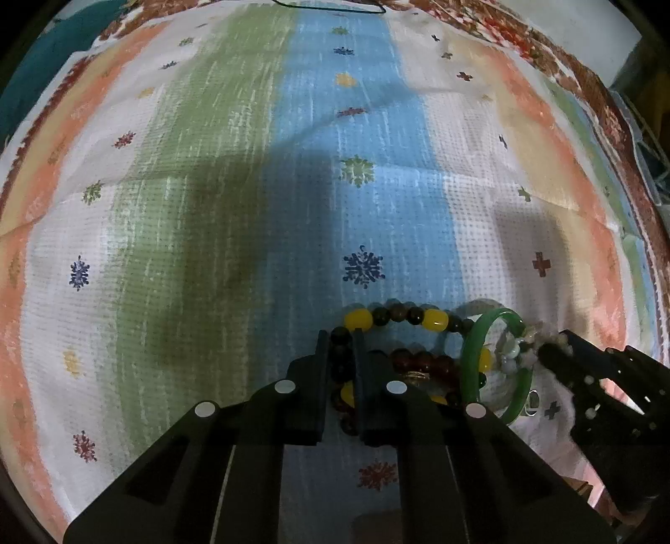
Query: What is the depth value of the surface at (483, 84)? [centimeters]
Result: 21.1 centimeters from the camera.
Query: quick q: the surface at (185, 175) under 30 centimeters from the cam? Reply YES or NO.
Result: YES
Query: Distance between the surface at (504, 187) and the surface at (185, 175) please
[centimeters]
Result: That's roughly 22.7 centimeters.
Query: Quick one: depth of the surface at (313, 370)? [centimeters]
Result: That's 9.0 centimeters.
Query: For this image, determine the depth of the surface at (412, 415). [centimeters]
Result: That's 6.4 centimeters.
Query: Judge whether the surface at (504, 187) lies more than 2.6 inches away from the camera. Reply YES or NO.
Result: YES
